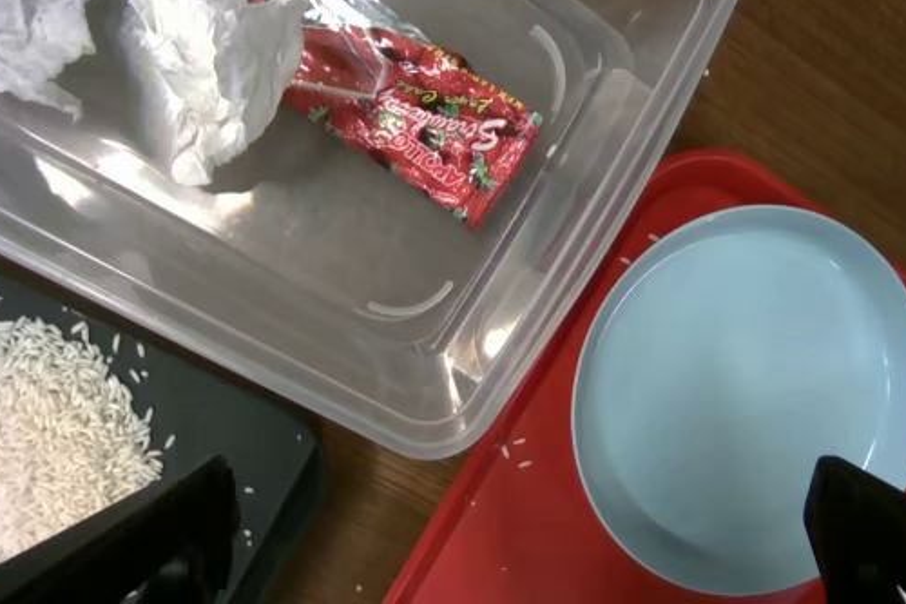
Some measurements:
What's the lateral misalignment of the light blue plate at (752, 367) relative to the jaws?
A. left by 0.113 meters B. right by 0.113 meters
B.

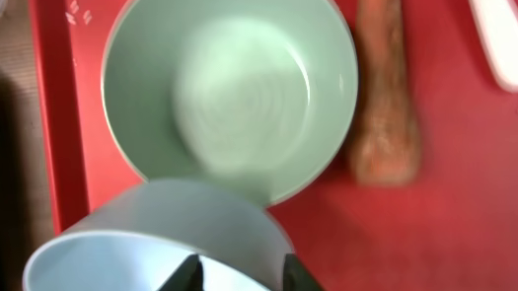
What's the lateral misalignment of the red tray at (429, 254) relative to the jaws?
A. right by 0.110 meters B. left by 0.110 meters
A.

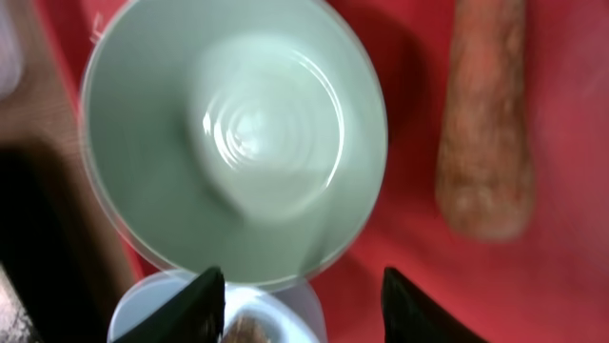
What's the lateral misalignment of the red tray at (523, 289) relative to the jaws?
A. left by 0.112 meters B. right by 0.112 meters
B.

